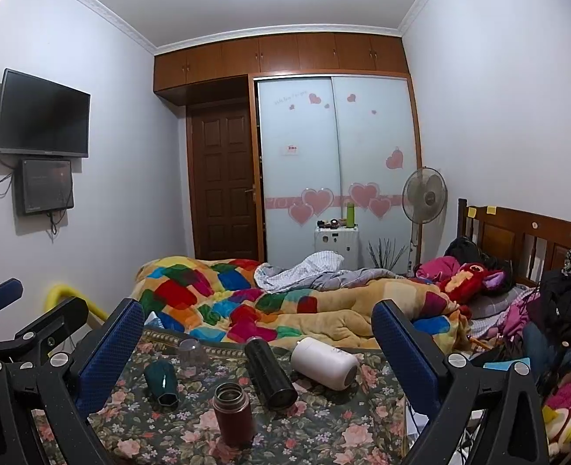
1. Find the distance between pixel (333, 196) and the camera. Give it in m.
2.35 m
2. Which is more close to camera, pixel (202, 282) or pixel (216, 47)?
pixel (202, 282)
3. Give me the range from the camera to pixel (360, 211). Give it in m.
2.35 m
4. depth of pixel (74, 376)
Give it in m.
0.06 m
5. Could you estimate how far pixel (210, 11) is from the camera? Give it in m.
1.64 m
